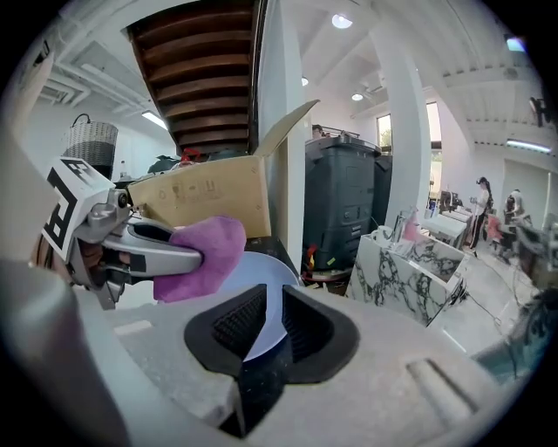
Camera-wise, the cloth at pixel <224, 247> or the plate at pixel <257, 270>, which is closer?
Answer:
the cloth
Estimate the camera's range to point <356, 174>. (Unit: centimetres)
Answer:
approx. 75.7 centimetres
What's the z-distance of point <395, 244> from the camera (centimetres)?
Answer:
approx. 55.7 centimetres
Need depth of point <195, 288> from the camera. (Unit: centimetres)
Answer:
approx. 13.8 centimetres
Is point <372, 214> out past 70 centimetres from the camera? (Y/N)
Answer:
Y
